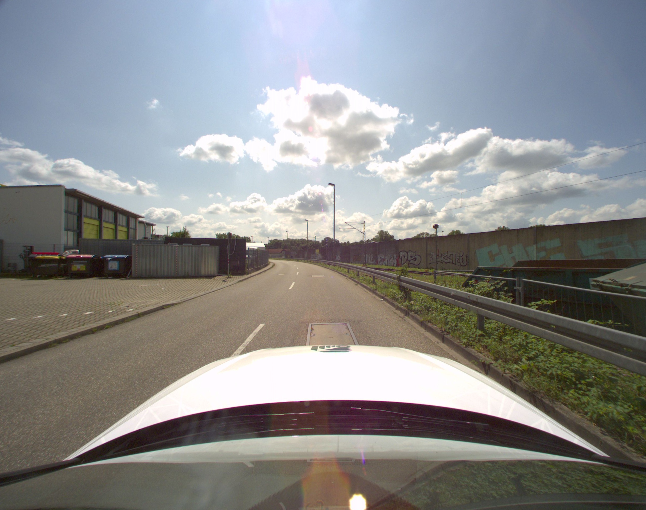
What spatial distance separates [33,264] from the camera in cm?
1628

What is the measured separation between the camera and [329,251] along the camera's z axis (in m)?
67.8

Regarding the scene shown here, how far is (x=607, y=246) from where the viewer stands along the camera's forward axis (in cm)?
1575

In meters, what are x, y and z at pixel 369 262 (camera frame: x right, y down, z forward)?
(7.76, 1.56, 44.76)

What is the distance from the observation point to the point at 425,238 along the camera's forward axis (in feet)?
102

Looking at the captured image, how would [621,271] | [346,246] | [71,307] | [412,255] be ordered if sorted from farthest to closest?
[346,246] → [412,255] → [71,307] → [621,271]

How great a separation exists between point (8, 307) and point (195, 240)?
1286cm

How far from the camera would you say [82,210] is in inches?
811

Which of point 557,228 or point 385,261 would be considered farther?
point 385,261

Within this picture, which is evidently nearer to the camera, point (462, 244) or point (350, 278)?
point (350, 278)

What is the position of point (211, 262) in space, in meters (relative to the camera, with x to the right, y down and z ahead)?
(-8.34, 0.65, 17.34)

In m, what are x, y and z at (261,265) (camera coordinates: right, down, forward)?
(-7.67, 1.38, 27.90)

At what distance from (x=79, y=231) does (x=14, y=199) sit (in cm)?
398

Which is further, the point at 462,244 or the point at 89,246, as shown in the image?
the point at 462,244

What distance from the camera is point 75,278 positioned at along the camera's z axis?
1496 cm

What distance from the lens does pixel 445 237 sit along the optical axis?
27793 mm

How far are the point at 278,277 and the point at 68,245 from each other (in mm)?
17065

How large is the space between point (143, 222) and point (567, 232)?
4731cm

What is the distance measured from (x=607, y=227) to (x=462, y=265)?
10.9m

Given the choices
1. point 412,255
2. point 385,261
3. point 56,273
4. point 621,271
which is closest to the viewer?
point 621,271

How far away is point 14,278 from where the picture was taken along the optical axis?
14.6 metres

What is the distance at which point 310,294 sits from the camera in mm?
9582

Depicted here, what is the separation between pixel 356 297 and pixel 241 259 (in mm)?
14354
